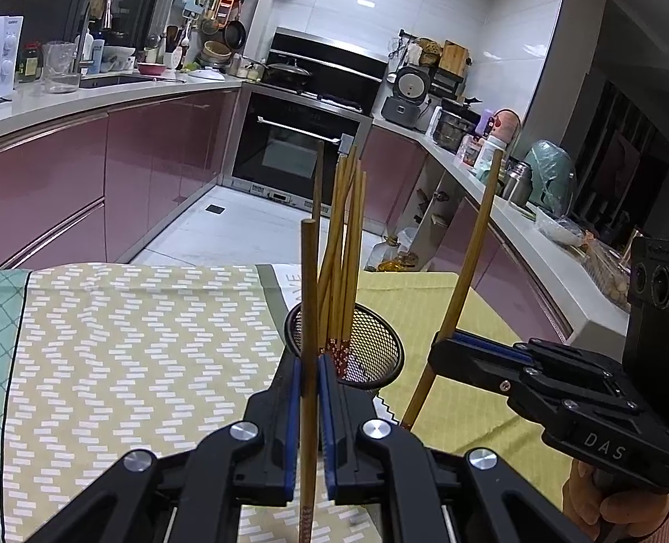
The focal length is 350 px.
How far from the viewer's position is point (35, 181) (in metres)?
0.608

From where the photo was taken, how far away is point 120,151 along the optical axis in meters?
0.995

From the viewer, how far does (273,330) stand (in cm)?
36.0

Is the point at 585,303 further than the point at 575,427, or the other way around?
the point at 585,303

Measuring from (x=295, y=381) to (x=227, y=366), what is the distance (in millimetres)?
221

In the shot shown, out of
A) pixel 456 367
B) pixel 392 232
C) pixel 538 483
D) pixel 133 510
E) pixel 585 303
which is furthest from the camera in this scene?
pixel 392 232

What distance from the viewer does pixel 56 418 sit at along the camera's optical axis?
18.3cm

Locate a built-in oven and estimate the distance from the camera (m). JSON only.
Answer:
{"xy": [298, 138], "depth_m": 2.216}

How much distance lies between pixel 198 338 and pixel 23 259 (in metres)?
0.775

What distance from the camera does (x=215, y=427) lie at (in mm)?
245

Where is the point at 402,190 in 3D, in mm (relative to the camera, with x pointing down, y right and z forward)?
(-550, 473, 2296)

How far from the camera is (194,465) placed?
0.064m

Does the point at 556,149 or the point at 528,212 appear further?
the point at 556,149

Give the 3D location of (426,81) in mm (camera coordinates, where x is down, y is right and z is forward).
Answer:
(-1412, 711, 2242)

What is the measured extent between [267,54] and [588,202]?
3259 mm

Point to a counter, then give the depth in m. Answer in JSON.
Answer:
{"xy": [65, 111], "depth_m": 0.625}

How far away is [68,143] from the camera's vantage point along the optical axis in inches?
27.26

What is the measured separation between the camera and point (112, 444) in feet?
0.634

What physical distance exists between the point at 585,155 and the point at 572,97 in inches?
75.88
